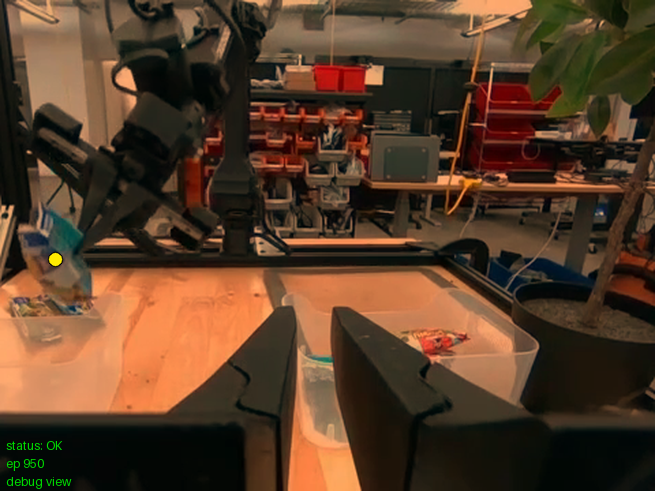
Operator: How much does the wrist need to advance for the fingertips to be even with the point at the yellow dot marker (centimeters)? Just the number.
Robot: 23.2
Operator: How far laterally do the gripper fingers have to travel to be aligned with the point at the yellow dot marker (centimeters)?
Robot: 18.4 to the left
